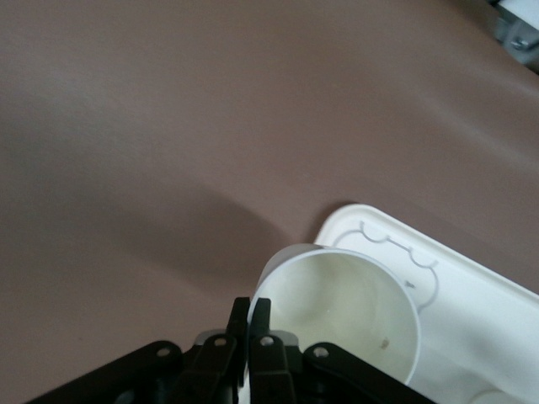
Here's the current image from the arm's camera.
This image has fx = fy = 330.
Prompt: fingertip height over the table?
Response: 4.4 inches

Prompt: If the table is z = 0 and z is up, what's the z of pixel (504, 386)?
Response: 0.0 inches

